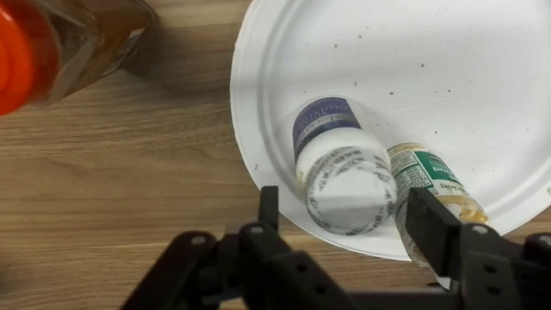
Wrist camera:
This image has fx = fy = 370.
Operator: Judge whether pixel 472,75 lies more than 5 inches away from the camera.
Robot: Yes
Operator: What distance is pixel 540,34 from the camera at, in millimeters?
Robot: I'd say 202 millimeters.
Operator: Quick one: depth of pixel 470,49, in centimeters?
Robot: It's 20.9 centimeters away.
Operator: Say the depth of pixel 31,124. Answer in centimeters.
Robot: It's 24.1 centimeters away.
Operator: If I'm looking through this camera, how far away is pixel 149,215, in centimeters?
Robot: Maybe 26.9 centimeters.
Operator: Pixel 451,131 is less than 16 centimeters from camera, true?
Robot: No
